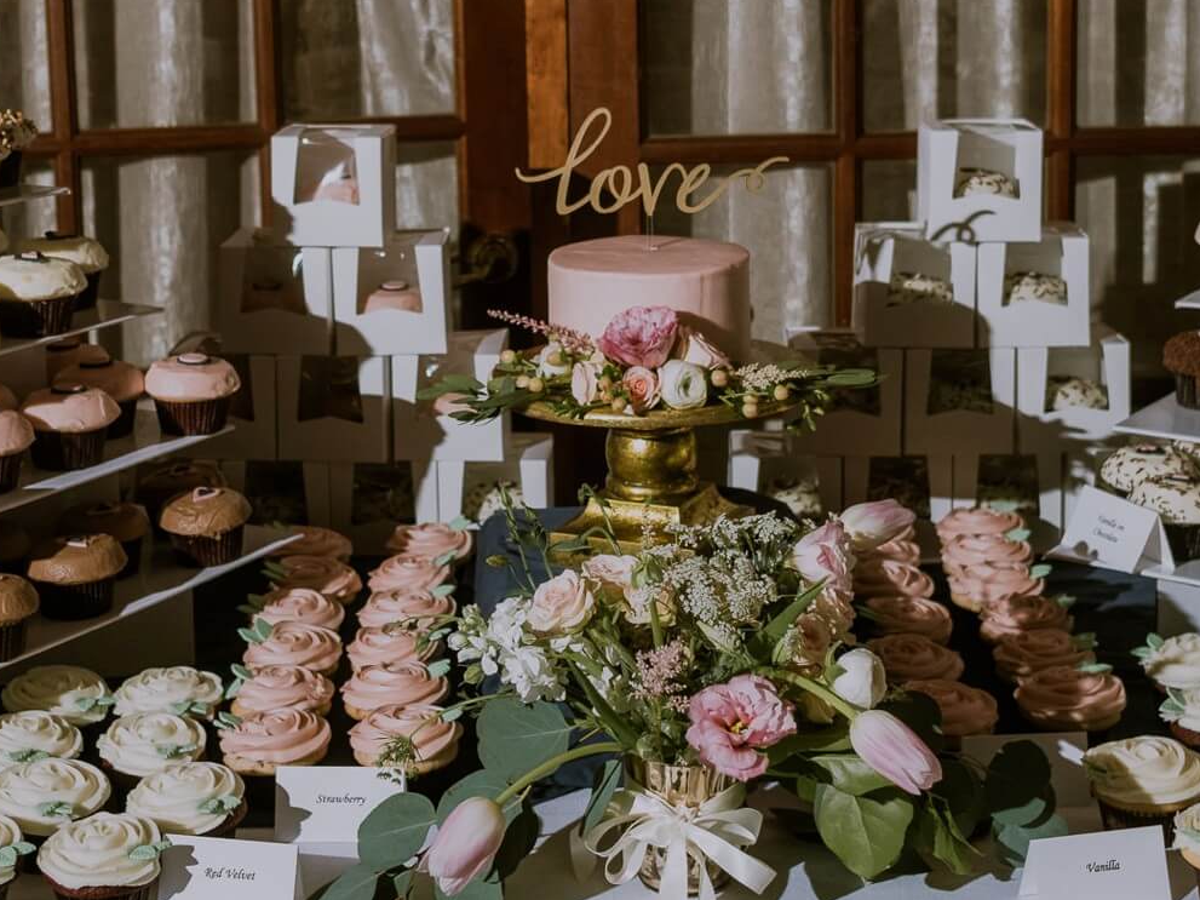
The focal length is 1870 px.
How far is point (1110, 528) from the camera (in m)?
2.416
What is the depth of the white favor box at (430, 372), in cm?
288.9
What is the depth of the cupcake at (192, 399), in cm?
259.2
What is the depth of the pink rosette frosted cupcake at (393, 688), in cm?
222.5
